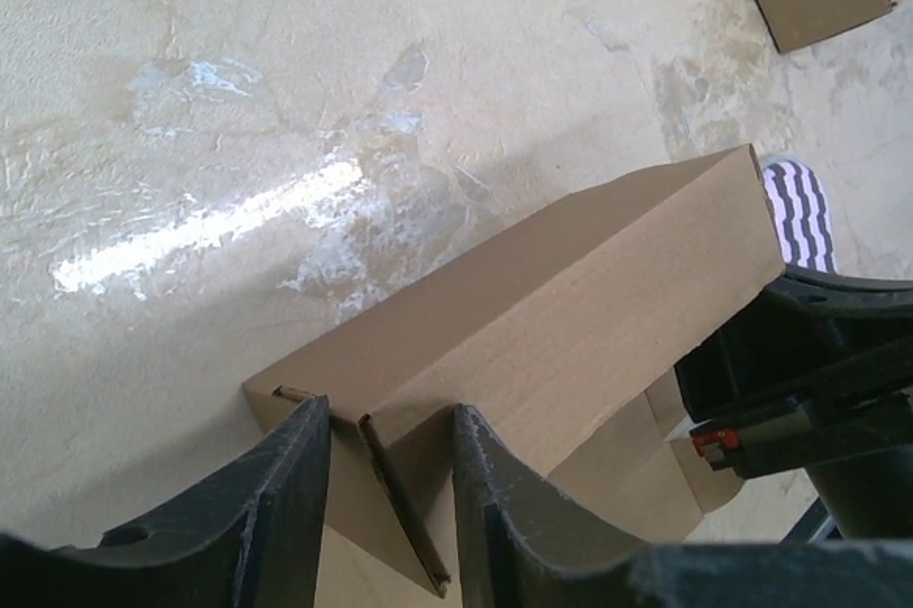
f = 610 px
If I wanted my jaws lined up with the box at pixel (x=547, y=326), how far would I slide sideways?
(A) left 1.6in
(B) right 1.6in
(B)
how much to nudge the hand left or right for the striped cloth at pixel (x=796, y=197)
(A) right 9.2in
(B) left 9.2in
(A)
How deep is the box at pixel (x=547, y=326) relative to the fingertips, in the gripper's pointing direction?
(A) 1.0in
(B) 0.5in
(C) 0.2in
(A)
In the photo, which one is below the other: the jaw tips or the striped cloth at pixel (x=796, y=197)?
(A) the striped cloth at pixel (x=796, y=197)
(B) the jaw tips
(B)
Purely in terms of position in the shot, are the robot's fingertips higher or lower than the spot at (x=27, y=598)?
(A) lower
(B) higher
(B)
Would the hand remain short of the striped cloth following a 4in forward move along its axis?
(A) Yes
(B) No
(A)
